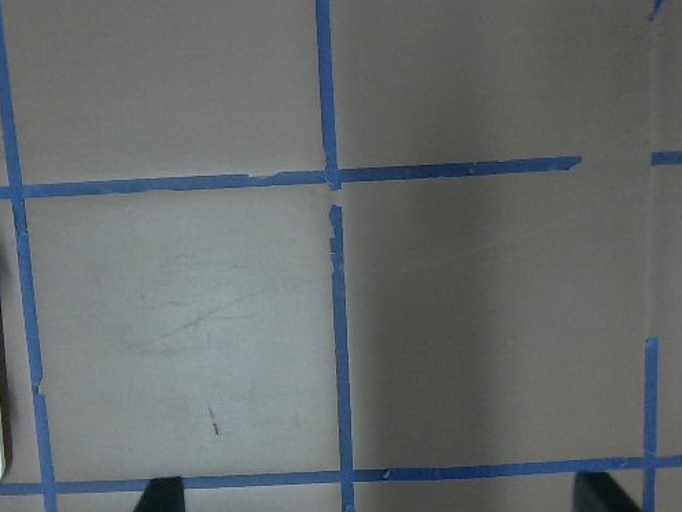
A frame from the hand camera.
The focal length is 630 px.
Q1. How far is point (100, 14) from where the picture was taken? Use a full sentence.
A1. From the lens, point (100, 14) is about 455 mm away.

Q2. How far away from the viewer does point (485, 511) sit? Use a full sentence.
A2. Point (485, 511) lies at roughly 513 mm from the camera.

Q3. Estimate how far from the lens point (527, 507) is. Use a full sentence.
A3. The estimated depth of point (527, 507) from the camera is 512 mm.

